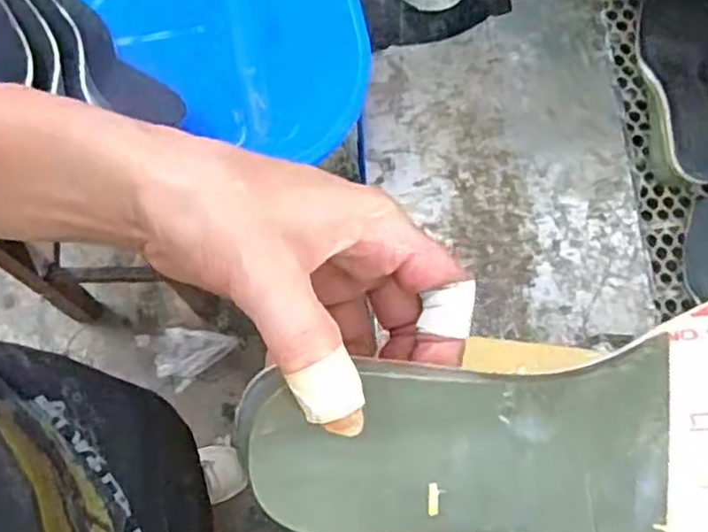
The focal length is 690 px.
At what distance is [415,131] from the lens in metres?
0.644

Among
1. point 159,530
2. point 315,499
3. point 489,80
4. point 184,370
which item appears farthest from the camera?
point 184,370

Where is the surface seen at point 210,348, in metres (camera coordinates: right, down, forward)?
(-0.272, 0.156, 1.277)

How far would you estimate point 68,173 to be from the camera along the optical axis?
8.91 inches

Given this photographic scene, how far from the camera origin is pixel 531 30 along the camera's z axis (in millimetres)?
670

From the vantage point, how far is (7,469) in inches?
9.49

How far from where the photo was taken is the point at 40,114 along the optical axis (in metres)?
0.230

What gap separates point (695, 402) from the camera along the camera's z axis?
0.201 meters

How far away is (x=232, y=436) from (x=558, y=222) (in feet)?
2.793

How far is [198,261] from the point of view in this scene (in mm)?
204

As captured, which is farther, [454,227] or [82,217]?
[454,227]

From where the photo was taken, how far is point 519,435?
0.659ft

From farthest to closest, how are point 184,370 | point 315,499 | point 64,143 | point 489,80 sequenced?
point 184,370, point 489,80, point 64,143, point 315,499

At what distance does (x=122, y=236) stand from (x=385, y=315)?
0.098 meters

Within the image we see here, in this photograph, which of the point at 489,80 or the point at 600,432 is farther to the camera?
the point at 489,80

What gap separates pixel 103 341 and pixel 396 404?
119.6 cm

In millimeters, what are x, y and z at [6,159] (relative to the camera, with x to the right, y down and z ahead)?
(-120, -36, 233)

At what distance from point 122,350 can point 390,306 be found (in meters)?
1.139

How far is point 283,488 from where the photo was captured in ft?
0.644

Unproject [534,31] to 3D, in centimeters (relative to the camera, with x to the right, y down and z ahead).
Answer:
(16.7, -21.7, 66.9)

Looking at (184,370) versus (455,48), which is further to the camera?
(184,370)

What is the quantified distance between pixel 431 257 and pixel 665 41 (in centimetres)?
57.2

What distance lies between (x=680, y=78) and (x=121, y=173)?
2.044 ft
